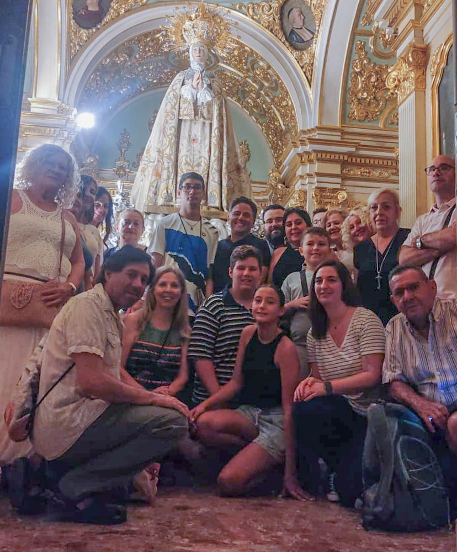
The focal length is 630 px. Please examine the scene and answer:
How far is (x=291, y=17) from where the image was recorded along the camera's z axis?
473 inches

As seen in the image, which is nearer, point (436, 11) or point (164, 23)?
point (436, 11)

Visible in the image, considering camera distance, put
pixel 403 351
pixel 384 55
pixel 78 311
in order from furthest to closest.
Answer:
1. pixel 384 55
2. pixel 403 351
3. pixel 78 311

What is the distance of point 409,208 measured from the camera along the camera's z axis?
654 cm

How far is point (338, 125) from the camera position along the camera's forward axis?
12.0 meters

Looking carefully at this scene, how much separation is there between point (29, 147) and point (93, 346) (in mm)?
9171

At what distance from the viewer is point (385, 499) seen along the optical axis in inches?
95.5

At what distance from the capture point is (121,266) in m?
2.61

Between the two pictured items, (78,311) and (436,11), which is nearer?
(78,311)

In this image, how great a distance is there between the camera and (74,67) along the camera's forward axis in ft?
38.2

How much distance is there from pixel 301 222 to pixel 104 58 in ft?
30.5

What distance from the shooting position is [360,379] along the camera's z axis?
3.02m

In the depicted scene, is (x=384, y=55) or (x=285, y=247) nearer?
(x=285, y=247)

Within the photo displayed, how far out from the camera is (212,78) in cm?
746

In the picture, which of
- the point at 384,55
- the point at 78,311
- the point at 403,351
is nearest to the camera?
the point at 78,311

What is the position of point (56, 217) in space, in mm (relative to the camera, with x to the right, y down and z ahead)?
(-833, -281, 3061)

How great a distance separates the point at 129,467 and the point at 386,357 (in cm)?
128

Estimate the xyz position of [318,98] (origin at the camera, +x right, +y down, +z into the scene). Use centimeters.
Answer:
(169, -334, 1194)

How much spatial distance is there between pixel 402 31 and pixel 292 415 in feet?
17.5

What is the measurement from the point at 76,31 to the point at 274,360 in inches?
399

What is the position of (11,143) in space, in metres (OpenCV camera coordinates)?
(-0.49, -0.30, 1.43)

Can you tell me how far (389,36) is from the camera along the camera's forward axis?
288 inches

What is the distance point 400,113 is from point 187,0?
6.60m
